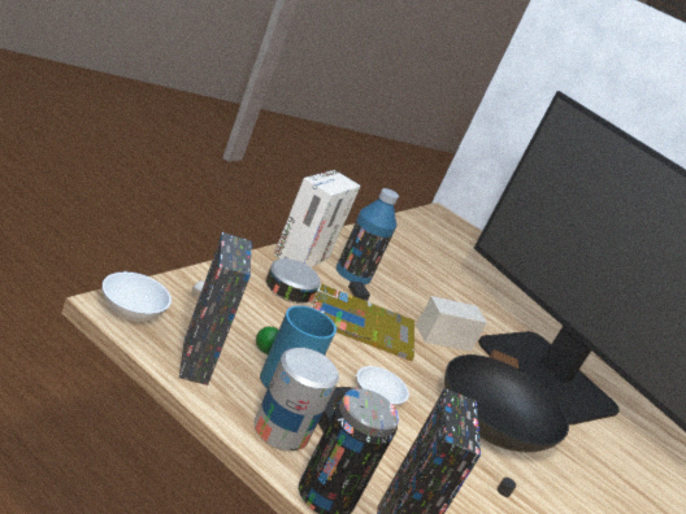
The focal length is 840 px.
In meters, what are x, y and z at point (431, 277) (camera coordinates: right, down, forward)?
(0.169, 0.039, 1.616)

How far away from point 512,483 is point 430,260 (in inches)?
25.17

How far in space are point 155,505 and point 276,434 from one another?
1.043m

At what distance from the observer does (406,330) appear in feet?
4.527

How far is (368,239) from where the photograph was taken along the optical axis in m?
1.436

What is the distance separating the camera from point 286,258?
1.377 meters

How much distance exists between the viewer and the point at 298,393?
97.9 centimetres

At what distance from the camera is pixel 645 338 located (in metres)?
1.307

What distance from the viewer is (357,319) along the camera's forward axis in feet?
4.425

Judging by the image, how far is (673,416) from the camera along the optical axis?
127.3 centimetres

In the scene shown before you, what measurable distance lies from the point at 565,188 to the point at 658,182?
160mm

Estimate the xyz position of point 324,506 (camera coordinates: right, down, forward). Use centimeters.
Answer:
(-2.1, 28.1, 93.9)

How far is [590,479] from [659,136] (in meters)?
0.767

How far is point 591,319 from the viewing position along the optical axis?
1376 millimetres

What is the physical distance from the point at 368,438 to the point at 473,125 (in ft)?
3.756

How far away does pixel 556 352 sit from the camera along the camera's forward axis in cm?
143.8

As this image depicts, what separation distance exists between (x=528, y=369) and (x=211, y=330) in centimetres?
62.1

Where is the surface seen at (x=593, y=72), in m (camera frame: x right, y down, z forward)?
(0.502, -0.371, 1.737)
